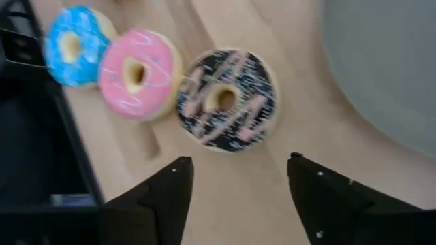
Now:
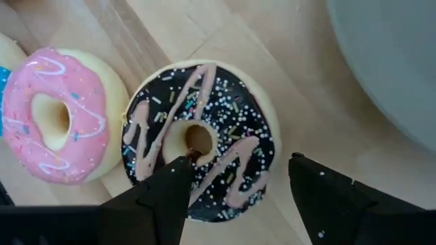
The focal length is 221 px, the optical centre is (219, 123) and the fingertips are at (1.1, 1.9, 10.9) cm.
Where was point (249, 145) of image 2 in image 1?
[260, 100]
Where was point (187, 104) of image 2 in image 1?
[227, 72]
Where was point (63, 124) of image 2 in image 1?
[138, 79]
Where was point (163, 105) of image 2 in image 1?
[210, 71]
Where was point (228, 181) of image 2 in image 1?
[242, 122]
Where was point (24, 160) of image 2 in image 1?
[110, 98]
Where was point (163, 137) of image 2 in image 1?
[207, 91]
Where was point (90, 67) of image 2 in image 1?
[166, 44]
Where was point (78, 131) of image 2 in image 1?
[151, 82]
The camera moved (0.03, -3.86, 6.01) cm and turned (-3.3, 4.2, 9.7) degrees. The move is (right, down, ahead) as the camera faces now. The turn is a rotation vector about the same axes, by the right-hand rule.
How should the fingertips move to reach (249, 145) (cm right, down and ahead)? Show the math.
Same point in image 1: (260, 100)
Lens distortion: small
Corrected for the turn = (260, 100) rotated by (3.3, -4.2, -9.7) degrees = (238, 82)
Parallax in y = 82 - 145 = -63 px
Pixels from centre = 82 - 123 = -41 px
Depth = (focal length · move down - pixels from centre · move ahead) / parallax = (221 · (-3.86) - (-41) · 6.01) / (-63) = (-853.06 - (-246.41)) / (-63) = -606.65 / (-63) = 9.6 cm
Right of the camera = (x - centre x) · depth / focal length = (249 - 219) · 9.6 / 221 = 1.3 cm
Down from the camera = (y - centre y) · depth / focal length = (145 - 123) · 9.6 / 221 = 1.0 cm
Offset = (right, down, depth) - fingertips = (1.3, 1.0, 9.6) - (1.1, 1.9, 10.9) = (0.2, -0.9, -1.3) cm
Would the fingertips close on that exact spot? maybe
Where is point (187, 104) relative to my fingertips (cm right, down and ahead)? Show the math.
Same point in image 1: (227, 72)
Lens distortion: small
Corrected for the turn = (227, 72) rotated by (3.3, -4.2, -9.7) degrees = (201, 59)
Parallax in y = 59 - 104 = -45 px
Pixels from centre = 59 - 123 = -64 px
Depth = (focal length · move down - pixels from centre · move ahead) / parallax = (221 · (-3.86) - (-64) · 6.01) / (-45) = (-853.06 - (-384.64)) / (-45) = -468.42 / (-45) = 10.4 cm
Right of the camera = (x - centre x) · depth / focal length = (187 - 219) · 10.4 / 221 = -1.5 cm
Down from the camera = (y - centre y) · depth / focal length = (104 - 123) · 10.4 / 221 = -0.9 cm
Offset = (right, down, depth) - fingertips = (-1.5, -0.9, 10.4) - (1.1, 1.9, 10.9) = (-2.6, -2.8, -0.5) cm
Would the fingertips close on that exact spot? no
